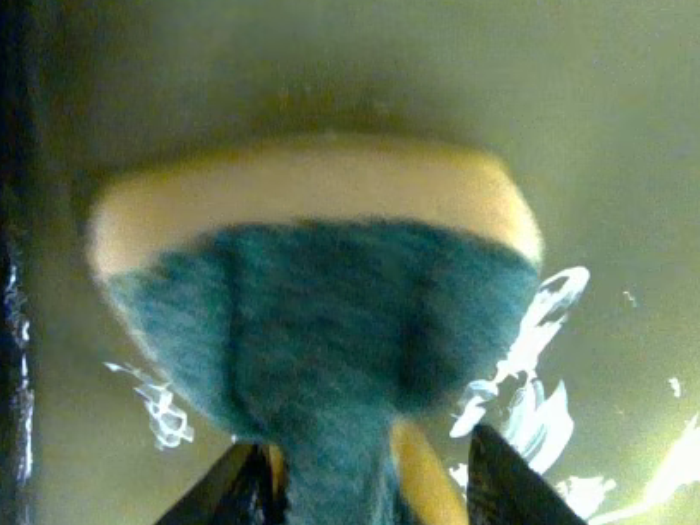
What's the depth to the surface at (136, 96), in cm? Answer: I'd estimate 7.7 cm.
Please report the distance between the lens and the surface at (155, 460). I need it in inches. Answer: 4.0 in.
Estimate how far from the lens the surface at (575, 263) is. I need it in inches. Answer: Depth: 3.6 in.
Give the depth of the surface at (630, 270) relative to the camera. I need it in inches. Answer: 3.6 in, roughly.
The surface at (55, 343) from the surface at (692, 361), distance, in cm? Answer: About 11.1 cm apart.
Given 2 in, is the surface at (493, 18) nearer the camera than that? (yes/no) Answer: No.
